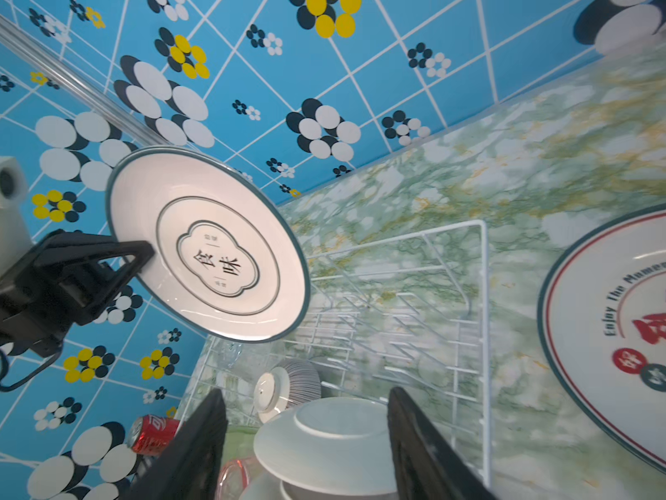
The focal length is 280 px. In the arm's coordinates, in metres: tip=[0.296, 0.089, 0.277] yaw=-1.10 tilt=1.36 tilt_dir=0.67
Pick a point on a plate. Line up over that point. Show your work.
Plate: at (225, 273)
Where the gripper would land: (522, 490)
Gap right in the image ≈ -0.103 m
Gap up in the image ≈ 0.124 m
Image right, in the arm's axes = (cos(yaw), sin(yaw)) = (cos(-1.10), sin(-1.10)) = (0.454, -0.891)
Image up, in the arm's axes = (-sin(yaw), cos(yaw)) = (0.891, 0.454)
Move = gap right × image right + gap up × image up = -0.103 × (0.454, -0.891) + 0.124 × (0.891, 0.454) = (0.064, 0.148) m
Target = tip + move = (0.296, 0.089) + (0.064, 0.148) = (0.360, 0.237) m
Length of the move = √(0.064² + 0.148²) = 0.161 m
Lined up already (within 0.02 m)? 0.161 ≥ 0.02, so no
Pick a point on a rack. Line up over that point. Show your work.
Rack: at (395, 323)
Where the gripper would land: (522, 490)
Gap right in the image ≈ -0.071 m
Gap up in the image ≈ 0.179 m
Image right, in the arm's axes = (cos(yaw), sin(yaw)) = (cos(-1.10), sin(-1.10)) = (0.454, -0.891)
Image up, in the arm's axes = (-sin(yaw), cos(yaw)) = (0.891, 0.454)
Move = gap right × image right + gap up × image up = -0.071 × (0.454, -0.891) + 0.179 × (0.891, 0.454) = (0.127, 0.145) m
Target = tip + move = (0.296, 0.089) + (0.127, 0.145) = (0.423, 0.234) m
Length of the move = √(0.127² + 0.145²) = 0.193 m
Lined up already (within 0.02 m)? 0.193 ≥ 0.02, so no
